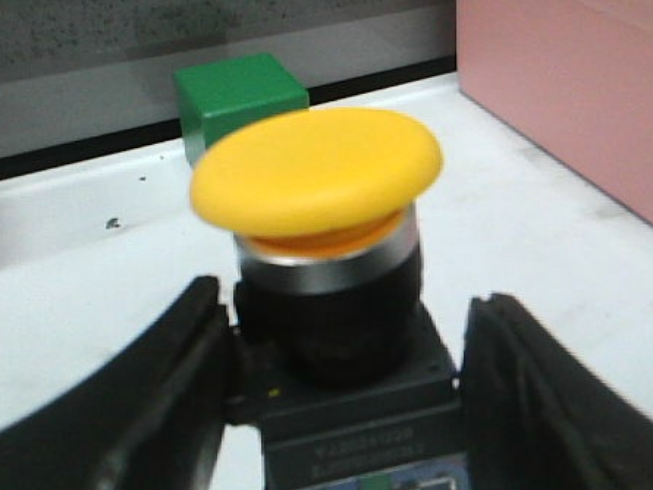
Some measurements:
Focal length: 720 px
### What's the range from the camera to the spot at pixel column 112, row 298 in cm? Return JSON.
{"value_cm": 28.5}

### How far back from the lens is the spot at pixel column 546, row 135 in cm? Return JSON.
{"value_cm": 34.5}

### Figure out whether the spot at pixel column 336, row 310 or the spot at pixel column 15, row 3 is nearer the camera. Return JSON.
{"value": "spot at pixel column 336, row 310"}

